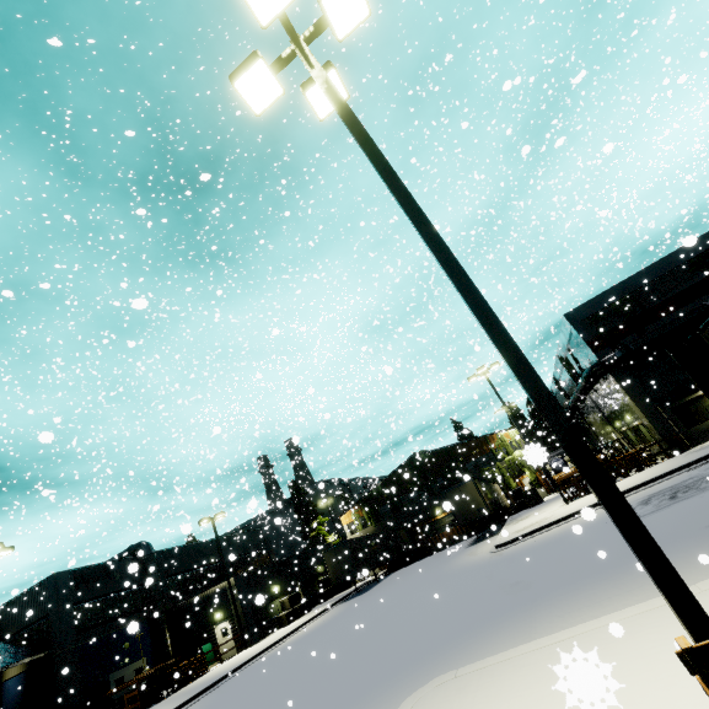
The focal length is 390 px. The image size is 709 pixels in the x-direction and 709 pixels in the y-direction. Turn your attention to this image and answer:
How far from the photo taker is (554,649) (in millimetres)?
6301

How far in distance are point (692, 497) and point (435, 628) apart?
9.67m

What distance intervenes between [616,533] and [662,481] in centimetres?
792

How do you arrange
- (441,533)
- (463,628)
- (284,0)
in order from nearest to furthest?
(284,0) → (463,628) → (441,533)

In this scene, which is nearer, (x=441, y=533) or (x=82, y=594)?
(x=82, y=594)

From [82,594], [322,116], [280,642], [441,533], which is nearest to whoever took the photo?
[322,116]

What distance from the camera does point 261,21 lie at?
19.7 feet

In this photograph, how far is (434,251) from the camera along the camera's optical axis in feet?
14.8

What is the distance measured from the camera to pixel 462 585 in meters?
16.3

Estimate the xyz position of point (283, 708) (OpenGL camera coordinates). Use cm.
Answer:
(-206, -1026, -1092)

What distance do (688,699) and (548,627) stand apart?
4714mm

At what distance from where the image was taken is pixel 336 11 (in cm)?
632

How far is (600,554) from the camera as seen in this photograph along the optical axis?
9.21 meters

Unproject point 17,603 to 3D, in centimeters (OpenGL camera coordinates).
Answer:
(-2512, -1868, -2815)

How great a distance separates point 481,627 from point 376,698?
3.23 metres

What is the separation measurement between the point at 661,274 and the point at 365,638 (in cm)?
2819

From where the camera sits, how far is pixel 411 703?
6.69m

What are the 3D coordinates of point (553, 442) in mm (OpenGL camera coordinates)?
(36116, -16280, -71393)

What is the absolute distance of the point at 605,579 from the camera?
932 centimetres

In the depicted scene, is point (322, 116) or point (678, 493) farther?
point (678, 493)

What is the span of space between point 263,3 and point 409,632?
16.2 metres

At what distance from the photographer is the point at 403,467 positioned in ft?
157

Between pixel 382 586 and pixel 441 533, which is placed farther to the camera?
pixel 441 533
